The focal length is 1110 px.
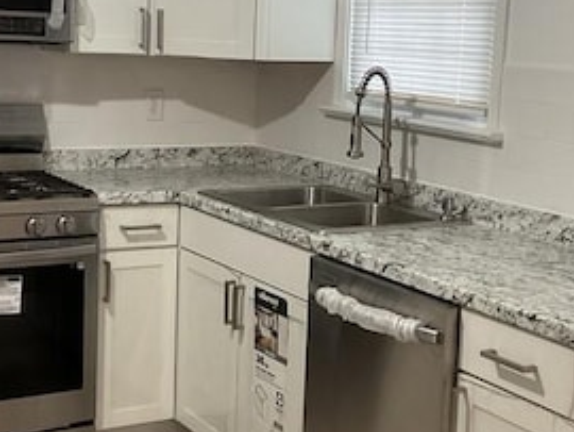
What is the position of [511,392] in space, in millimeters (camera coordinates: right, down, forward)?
(470, 370, 2344)

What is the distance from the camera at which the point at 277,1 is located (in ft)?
12.6

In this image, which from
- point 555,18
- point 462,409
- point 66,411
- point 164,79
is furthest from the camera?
point 164,79

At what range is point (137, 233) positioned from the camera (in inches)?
145

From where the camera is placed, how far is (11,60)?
4013mm

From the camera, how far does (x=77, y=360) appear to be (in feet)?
11.8

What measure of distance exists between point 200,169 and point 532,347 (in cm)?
228

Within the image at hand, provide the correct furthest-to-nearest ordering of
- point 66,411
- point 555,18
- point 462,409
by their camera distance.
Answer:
point 66,411 → point 555,18 → point 462,409

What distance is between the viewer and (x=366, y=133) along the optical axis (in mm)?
3844

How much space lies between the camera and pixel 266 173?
430cm

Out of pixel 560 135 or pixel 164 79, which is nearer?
pixel 560 135

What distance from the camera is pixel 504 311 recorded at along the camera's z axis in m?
2.31

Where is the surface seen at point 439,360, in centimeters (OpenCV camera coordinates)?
(34, 32, 250)

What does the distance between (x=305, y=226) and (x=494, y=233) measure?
549 millimetres

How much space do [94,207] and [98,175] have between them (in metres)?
0.59

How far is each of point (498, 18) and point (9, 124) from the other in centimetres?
178

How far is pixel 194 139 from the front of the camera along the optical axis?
442 cm

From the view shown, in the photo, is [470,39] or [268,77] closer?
[470,39]

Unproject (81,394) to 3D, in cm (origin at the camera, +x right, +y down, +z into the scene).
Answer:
(-66, 58, 361)

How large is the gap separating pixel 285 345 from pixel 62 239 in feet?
2.67

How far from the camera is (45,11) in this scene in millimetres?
3644

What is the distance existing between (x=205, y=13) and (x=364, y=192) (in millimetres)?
836
